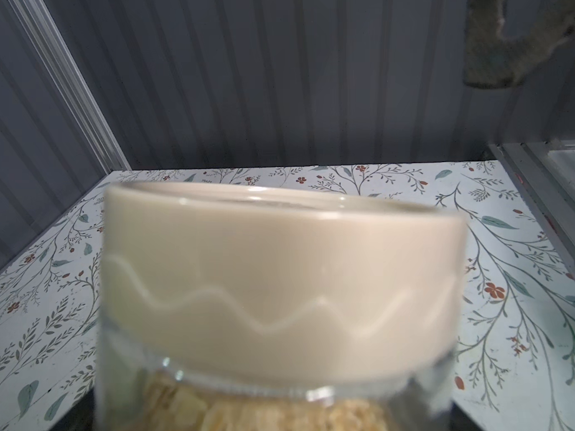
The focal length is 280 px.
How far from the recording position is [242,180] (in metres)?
0.485

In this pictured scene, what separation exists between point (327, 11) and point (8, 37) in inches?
20.30

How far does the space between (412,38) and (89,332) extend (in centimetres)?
52.9

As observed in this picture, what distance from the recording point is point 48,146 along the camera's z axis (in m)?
0.485

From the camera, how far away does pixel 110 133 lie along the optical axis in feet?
1.898

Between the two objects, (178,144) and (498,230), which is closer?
(498,230)

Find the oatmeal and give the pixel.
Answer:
(253, 428)

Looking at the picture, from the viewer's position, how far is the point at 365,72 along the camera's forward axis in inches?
16.66

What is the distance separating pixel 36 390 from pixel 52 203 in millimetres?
365

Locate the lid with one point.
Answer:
(278,267)

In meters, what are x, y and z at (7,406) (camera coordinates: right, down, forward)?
(-0.268, 0.172, 0.250)

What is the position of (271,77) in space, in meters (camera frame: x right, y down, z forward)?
(-0.028, -0.210, 0.449)

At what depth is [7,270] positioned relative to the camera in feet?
1.270

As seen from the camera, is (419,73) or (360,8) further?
(419,73)

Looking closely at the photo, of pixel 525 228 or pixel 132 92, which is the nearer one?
pixel 525 228

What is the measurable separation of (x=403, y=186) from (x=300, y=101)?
0.206m

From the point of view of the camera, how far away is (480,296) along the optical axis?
286mm

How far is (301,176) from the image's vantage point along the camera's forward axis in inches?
18.51

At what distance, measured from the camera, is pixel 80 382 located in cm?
26.2
